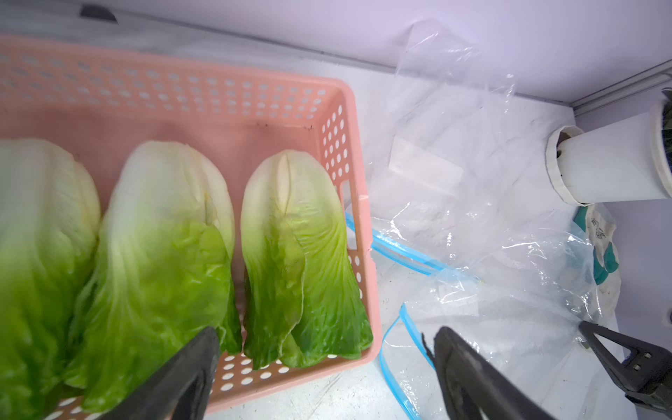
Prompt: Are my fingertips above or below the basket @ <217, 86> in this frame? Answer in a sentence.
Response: The fingertips appear below the basket @ <217, 86> in the frame.

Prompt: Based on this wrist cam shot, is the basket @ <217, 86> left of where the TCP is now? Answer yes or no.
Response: yes

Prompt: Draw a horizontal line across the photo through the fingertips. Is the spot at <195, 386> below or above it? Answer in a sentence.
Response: The spot at <195, 386> appears below the fingertips in the photo.

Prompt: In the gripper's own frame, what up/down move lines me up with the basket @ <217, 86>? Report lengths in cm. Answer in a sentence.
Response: For the arm to point straight at the basket @ <217, 86>, its up/down shift in the gripper frame is 8.3cm up.

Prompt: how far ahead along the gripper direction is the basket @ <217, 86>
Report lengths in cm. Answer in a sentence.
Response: The basket @ <217, 86> lies ahead of the gripper tips, along the gripper axis, by 18.2cm.

